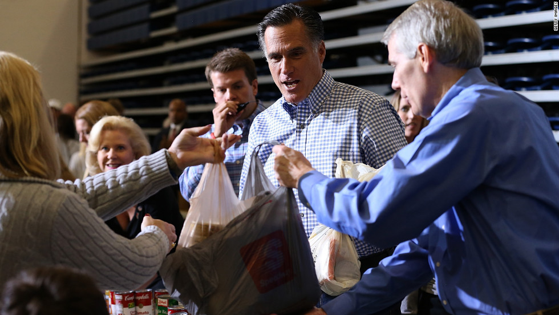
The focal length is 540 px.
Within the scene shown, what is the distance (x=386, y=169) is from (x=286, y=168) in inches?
13.4

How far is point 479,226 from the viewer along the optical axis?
1.39m

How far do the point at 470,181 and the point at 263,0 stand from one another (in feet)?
22.2

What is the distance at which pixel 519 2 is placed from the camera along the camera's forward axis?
4.56 m

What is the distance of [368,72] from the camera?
6.23 metres

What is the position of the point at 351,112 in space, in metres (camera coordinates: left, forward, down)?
(-0.29, 2.24, -0.19)

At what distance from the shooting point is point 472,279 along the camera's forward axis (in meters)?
1.41

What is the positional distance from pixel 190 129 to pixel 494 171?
3.12ft

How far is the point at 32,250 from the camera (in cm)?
135

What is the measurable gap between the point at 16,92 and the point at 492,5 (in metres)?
4.43

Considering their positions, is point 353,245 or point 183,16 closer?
point 353,245

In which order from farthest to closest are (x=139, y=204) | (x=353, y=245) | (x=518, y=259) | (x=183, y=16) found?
(x=183, y=16), (x=139, y=204), (x=353, y=245), (x=518, y=259)

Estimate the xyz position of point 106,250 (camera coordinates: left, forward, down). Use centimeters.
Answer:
(45, 142, 24)

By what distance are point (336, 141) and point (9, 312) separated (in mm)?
1458

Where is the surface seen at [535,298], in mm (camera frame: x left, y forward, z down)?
(-633, 1345, 347)

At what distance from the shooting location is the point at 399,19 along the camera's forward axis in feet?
5.00

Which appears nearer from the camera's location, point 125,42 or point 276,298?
point 276,298

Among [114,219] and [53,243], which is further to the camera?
[114,219]

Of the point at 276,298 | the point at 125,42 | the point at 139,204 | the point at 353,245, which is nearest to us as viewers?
the point at 276,298

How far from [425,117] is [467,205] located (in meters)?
0.30

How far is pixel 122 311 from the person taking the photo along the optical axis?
6.71ft

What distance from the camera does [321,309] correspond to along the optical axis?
1745 millimetres

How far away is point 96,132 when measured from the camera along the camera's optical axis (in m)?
3.20
